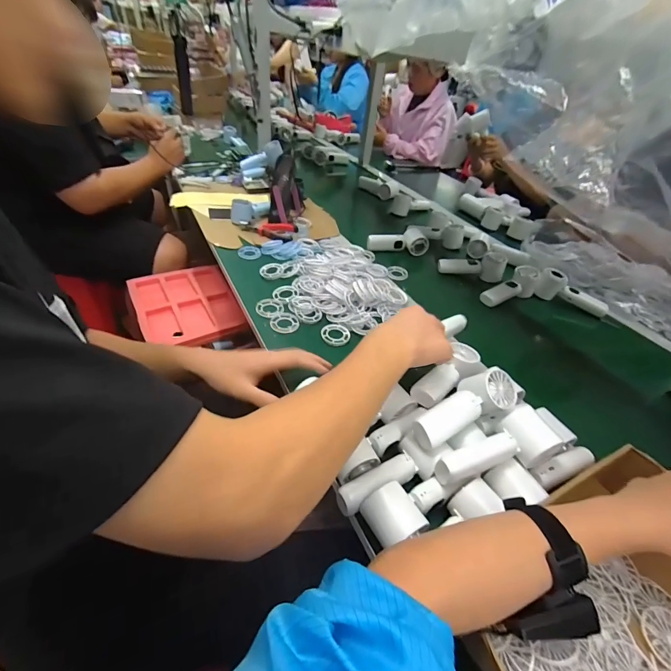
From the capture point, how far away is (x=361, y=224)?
5.366 ft

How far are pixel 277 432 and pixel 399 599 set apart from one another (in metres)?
0.129

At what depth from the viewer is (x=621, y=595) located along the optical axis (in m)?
0.357

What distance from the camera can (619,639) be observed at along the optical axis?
331mm

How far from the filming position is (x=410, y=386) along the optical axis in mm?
495

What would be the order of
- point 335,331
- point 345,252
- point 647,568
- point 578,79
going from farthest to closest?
point 345,252 → point 335,331 → point 647,568 → point 578,79

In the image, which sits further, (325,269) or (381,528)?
(325,269)

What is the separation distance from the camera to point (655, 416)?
62.9 centimetres

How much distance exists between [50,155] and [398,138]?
53.97 inches

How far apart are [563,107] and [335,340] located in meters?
0.432

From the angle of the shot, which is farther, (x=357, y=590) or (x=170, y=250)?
(x=170, y=250)

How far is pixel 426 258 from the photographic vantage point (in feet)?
3.045

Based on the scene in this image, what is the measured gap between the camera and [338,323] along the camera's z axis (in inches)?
25.98

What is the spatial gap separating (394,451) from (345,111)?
2.254 metres

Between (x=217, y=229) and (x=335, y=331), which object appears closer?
(x=335, y=331)

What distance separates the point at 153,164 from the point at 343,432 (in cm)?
126.4

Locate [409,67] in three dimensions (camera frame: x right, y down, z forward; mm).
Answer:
(349, -1263, 1641)

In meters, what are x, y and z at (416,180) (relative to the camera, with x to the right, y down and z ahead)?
(0.410, -0.790, 1.775)

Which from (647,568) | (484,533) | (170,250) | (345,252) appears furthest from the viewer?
(170,250)

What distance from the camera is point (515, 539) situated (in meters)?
0.289

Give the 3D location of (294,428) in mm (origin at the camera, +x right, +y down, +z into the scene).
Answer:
(-28, 64, 239)

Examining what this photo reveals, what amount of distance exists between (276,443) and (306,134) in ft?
6.204

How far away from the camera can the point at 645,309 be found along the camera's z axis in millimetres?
797
